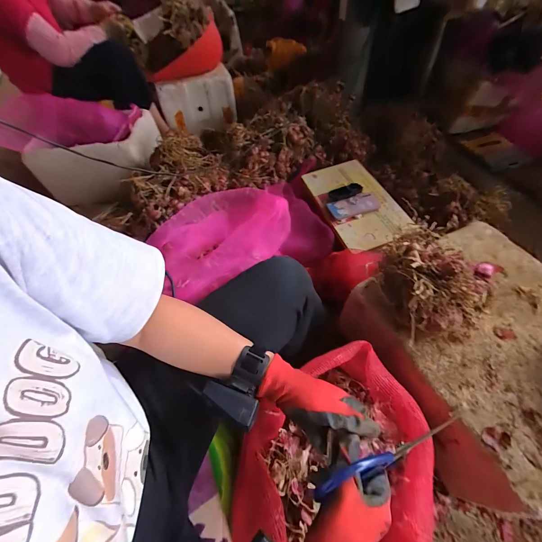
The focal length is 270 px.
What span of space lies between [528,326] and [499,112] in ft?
4.388

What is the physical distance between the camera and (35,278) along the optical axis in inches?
8.14

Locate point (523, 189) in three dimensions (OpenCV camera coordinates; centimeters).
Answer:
(116.8, -37.8, 124.0)

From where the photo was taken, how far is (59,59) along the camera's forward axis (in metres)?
1.100

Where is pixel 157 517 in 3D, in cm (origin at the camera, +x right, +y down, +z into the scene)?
(-13.6, 29.6, 32.2)

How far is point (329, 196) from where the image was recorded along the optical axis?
0.931m

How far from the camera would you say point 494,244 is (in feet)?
2.046

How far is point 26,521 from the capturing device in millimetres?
175

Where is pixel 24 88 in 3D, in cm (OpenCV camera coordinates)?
(-105.3, -78.1, 114.7)

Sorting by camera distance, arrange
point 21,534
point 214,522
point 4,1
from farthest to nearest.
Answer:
1. point 4,1
2. point 214,522
3. point 21,534

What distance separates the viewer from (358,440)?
1.047 feet

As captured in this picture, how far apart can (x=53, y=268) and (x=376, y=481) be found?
40.5 cm

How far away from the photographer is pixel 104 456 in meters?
0.232

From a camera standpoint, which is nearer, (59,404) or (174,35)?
(59,404)

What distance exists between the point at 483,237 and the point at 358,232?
0.319m

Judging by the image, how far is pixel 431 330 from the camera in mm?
483

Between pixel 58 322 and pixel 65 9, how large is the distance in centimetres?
175.5

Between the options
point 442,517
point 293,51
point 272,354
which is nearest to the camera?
point 272,354

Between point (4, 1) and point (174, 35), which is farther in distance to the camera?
point (174, 35)

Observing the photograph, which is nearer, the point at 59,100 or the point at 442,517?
the point at 442,517

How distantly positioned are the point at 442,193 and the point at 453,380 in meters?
0.783

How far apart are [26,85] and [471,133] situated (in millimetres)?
2132

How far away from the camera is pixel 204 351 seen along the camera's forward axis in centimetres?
34.6
